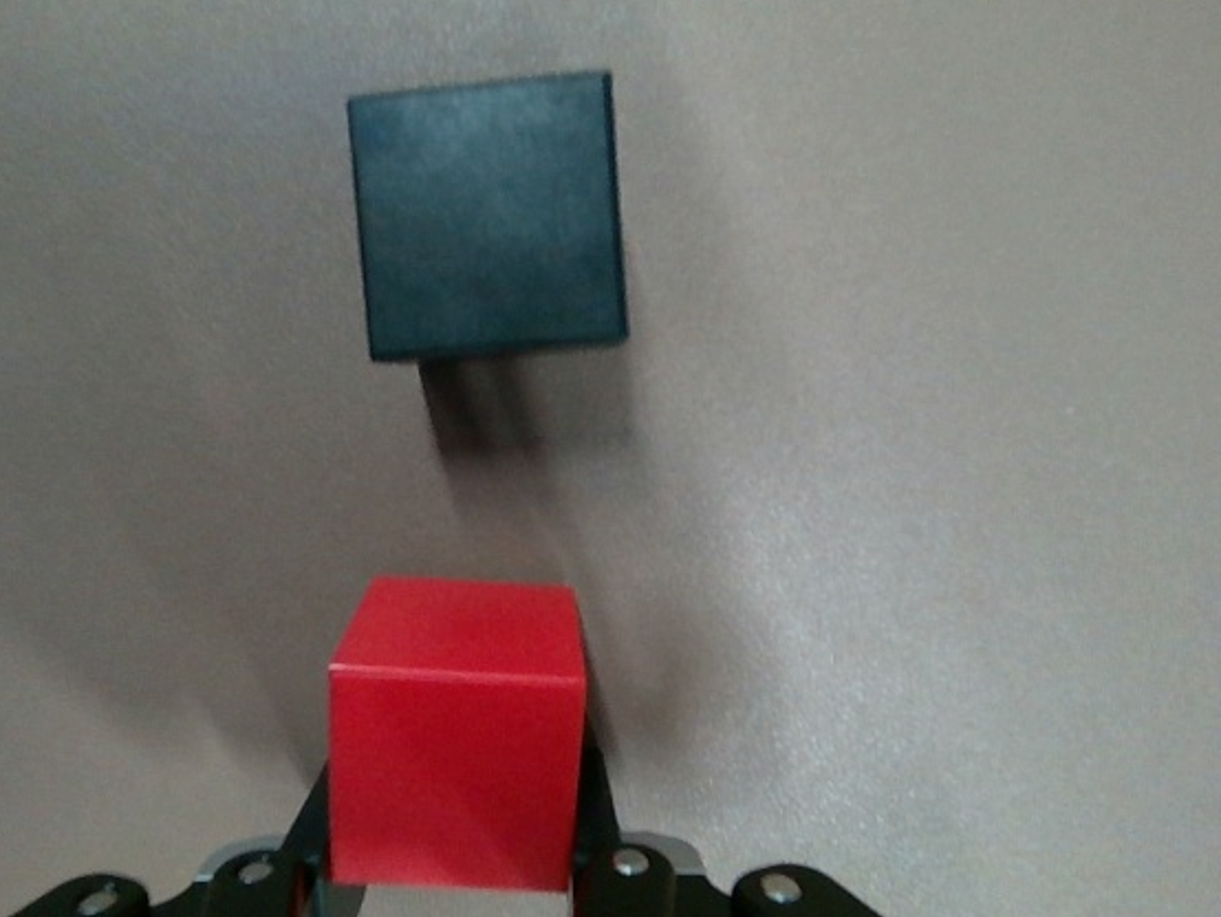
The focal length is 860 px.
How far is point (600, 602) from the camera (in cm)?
14.9
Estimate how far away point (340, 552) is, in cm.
15.1
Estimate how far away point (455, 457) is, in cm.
14.8
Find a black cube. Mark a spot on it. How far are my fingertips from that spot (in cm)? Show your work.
Where the fingertips would meet: pixel (464, 794), depth ≈ 16.4 cm
Black cube: pixel (488, 214), depth ≈ 10.1 cm
Ahead = object depth − fingertip depth = 10.1 − 16.4 = -6.3 cm
Right of the fingertips ≈ 0.7 cm
Down from the fingertips ≈ -9.2 cm
Distance = √(ahead² + right² + down²) = √((-6.3)² + 0.7² + (-9.2)²) = 11.2 cm
